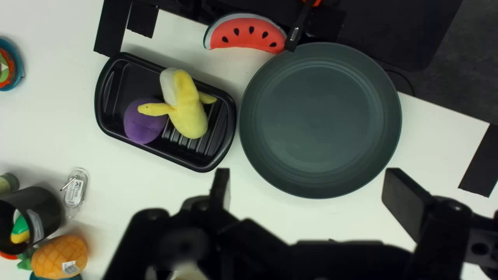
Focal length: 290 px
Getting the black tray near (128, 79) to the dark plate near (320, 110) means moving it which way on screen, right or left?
right

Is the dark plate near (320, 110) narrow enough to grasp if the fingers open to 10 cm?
no

